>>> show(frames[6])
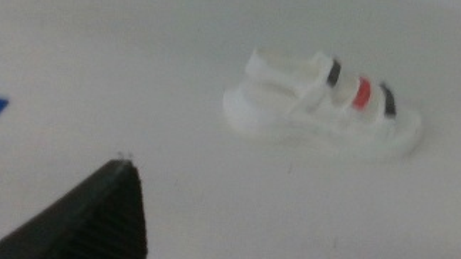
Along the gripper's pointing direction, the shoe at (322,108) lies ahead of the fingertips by 26.9 cm.
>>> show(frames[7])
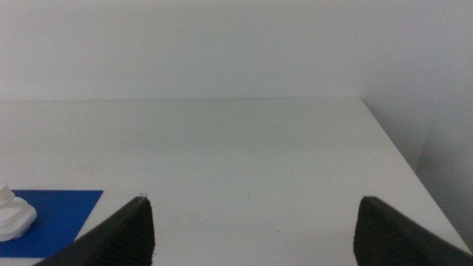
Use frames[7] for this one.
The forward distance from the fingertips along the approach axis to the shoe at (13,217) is 17.8 cm.
